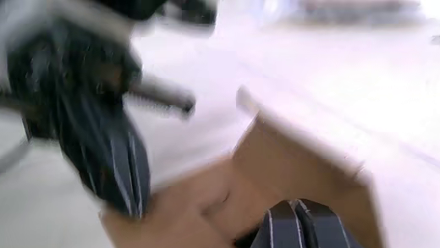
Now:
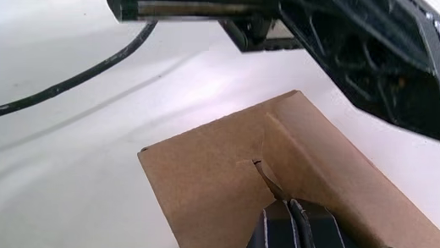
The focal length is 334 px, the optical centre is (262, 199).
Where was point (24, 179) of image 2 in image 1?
out of view
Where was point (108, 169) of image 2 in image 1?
[60, 243]
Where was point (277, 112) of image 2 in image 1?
[198, 186]
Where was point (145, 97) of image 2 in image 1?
hidden
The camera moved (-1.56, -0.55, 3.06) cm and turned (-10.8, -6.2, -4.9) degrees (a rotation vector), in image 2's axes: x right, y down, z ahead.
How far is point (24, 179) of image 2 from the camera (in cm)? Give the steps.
In image 1: out of view, so can't triangulate
Depth ≈ 16.9 cm
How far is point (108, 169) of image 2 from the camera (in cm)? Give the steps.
In image 1: (60, 243)
Lens distortion: small
Without the rotation = (60, 243) rotated by (10.8, 6.2, 4.9) degrees = (107, 164)
Disparity in y = 164 − 169 = -5 px, too small to triangulate
Depth ≈ 17.3 cm
